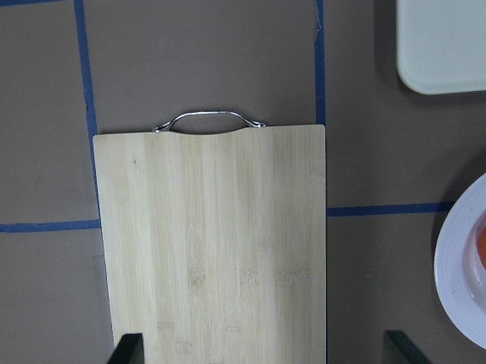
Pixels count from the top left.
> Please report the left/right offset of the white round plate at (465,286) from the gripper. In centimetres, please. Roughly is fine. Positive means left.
-24
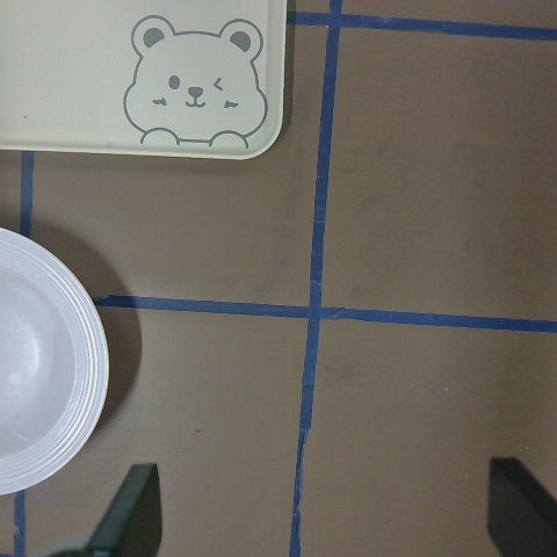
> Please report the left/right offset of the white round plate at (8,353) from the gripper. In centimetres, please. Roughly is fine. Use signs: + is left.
24
